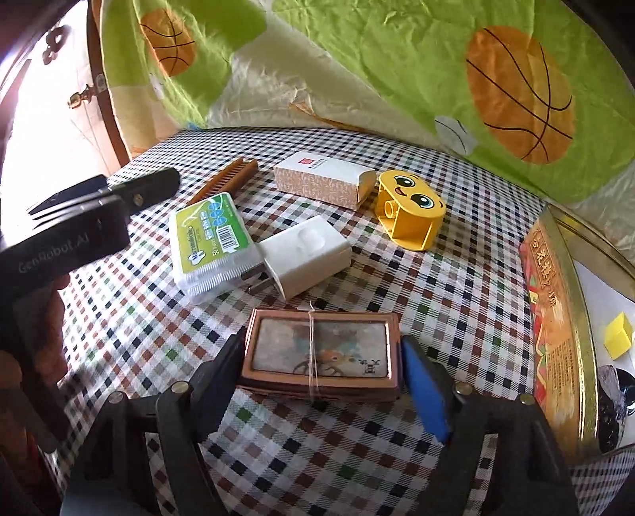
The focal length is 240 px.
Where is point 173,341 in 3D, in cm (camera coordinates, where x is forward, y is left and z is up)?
(12.3, 8.8, -4.1)

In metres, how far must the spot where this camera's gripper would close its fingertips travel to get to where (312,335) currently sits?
0.022

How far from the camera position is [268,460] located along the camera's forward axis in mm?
86

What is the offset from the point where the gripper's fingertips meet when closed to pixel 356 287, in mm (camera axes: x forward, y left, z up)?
(18, -21, 28)

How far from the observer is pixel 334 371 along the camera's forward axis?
0.321ft

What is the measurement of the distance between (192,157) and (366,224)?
269mm

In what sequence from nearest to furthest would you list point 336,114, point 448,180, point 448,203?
point 448,203 < point 448,180 < point 336,114

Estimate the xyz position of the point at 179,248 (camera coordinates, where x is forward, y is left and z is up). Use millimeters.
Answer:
(135, 89, 16)

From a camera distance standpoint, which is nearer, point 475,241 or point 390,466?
point 390,466

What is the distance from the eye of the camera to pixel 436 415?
6.5cm

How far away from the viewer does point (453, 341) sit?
123 millimetres

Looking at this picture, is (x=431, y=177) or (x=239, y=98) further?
(x=239, y=98)

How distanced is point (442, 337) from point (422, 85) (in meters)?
0.263

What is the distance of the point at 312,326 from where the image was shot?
0.369ft

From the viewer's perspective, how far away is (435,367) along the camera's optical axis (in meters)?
0.082

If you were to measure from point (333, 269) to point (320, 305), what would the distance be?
0.077ft

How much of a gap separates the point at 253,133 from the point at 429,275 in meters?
0.330

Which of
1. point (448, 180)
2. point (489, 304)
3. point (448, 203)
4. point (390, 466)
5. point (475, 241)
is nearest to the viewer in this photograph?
point (390, 466)

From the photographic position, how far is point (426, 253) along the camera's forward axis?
6.51 inches

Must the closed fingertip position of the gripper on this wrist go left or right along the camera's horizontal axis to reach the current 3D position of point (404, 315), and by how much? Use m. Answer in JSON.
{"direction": "right", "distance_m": 0.048}

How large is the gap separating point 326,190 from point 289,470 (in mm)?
188

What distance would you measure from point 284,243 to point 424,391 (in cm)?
10.7

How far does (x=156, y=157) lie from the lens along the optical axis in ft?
1.015

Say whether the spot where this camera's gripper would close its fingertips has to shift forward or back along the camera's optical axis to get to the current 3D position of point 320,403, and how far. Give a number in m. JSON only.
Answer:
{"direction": "back", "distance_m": 0.024}

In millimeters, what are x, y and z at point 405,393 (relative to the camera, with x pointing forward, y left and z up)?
(106, -42, -59)

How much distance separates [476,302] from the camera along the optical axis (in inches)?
5.46

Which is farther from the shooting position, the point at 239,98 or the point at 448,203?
the point at 239,98
